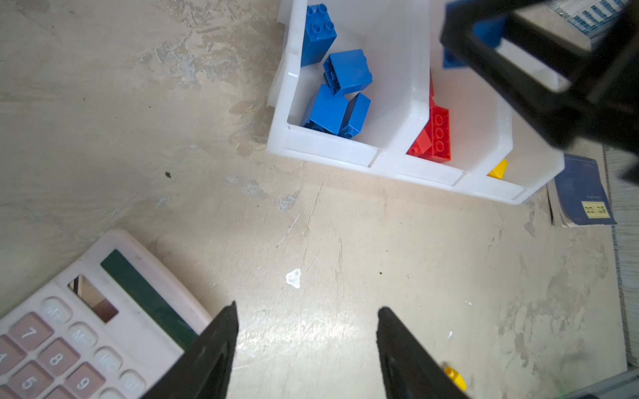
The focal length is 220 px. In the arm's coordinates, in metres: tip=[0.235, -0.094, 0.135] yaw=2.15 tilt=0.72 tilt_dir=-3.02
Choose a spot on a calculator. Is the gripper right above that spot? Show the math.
Calculator: pixel (86, 328)
Where the gripper would land: (256, 273)
Offset right in the picture ≈ -0.111 m
Offset up in the picture ≈ -0.022 m
Picture right, in the arm's axes = (cos(yaw), sin(yaw)) = (cos(2.15), sin(2.15)) = (-0.547, 0.837)
Picture up, in the arm's axes = (-sin(yaw), cos(yaw)) = (-0.837, -0.547)
Move = offset right × picture right + offset up × picture up = -0.111 × (-0.547, 0.837) + (-0.022) × (-0.837, -0.547) = (0.079, -0.081) m
New position = tip + move = (0.235, -0.094) + (0.079, -0.081) = (0.314, -0.175) m
Length of the move = √(0.079² + (-0.081)²) = 0.113 m
Lined up (within 0.02 m)? 0.113 ≥ 0.02, so no
